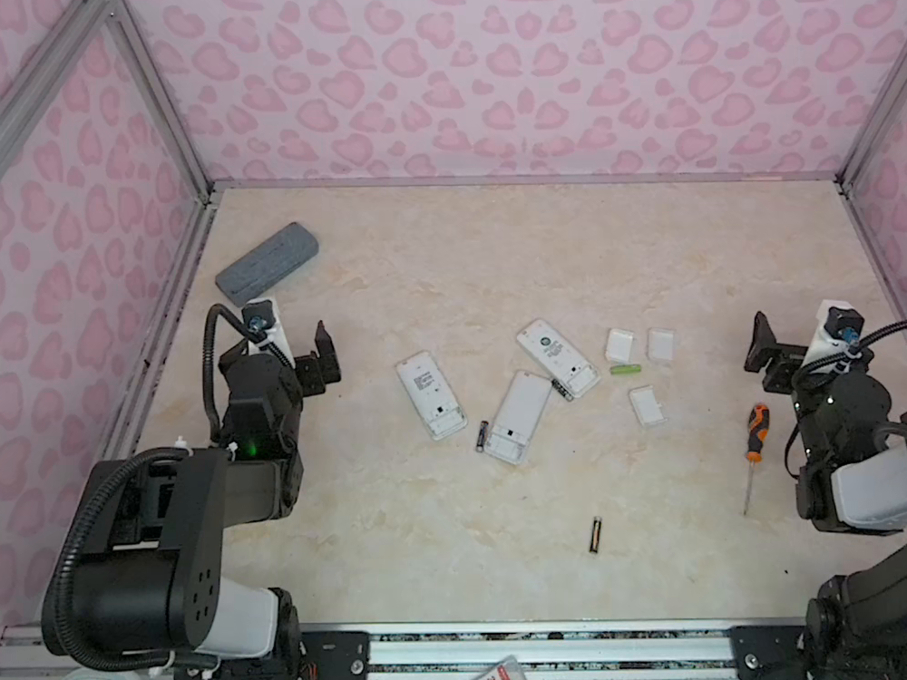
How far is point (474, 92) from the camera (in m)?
1.13
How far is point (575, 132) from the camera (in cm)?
118.9
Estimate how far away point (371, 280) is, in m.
1.09
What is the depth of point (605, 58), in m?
1.08
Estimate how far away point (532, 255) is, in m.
1.13
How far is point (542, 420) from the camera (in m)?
0.94
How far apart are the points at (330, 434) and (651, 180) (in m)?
0.72
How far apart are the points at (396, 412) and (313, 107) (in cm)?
52.9
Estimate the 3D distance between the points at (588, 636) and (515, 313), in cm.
44.8
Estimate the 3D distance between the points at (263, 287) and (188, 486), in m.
0.61
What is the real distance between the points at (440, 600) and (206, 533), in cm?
42.3
